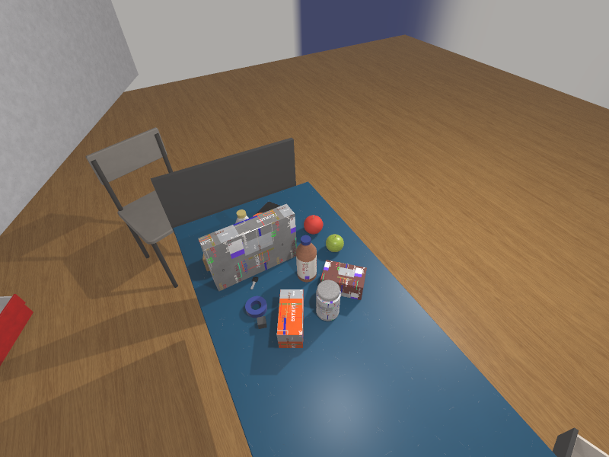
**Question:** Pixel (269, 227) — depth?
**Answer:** 966 millimetres

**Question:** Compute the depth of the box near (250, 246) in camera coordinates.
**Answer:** 975 millimetres

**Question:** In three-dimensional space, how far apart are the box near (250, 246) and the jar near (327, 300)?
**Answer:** 282 millimetres

